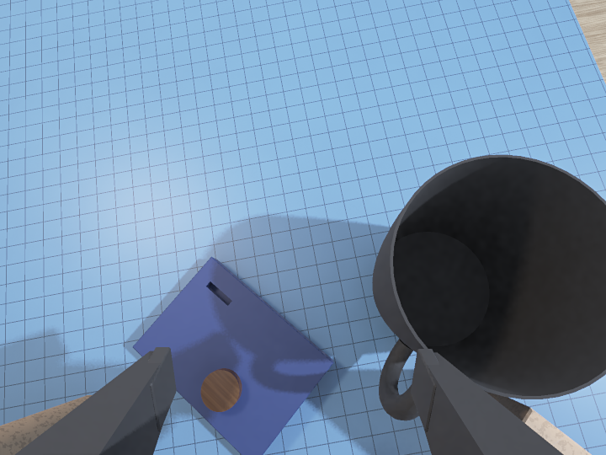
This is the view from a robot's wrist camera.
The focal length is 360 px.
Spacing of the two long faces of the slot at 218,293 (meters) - 0.004 m
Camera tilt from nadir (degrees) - 14 degrees
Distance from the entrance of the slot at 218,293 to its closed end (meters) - 0.008 m
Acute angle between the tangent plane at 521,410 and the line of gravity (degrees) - 0 degrees
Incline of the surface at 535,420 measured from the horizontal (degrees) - 1 degree
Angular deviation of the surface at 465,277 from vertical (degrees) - 90 degrees
